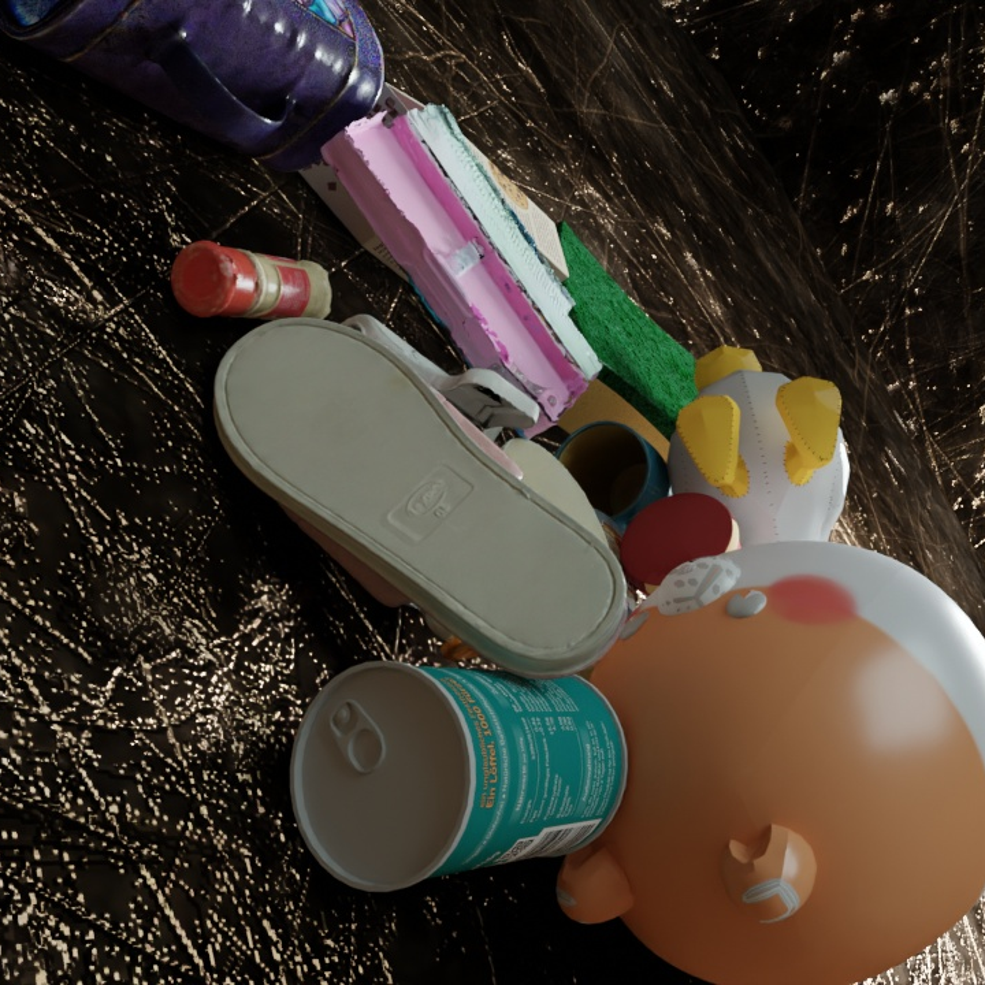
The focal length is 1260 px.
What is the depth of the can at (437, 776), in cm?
61.4
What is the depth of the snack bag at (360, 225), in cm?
96.9
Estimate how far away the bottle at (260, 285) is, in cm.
74.0
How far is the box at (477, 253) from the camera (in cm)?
86.9
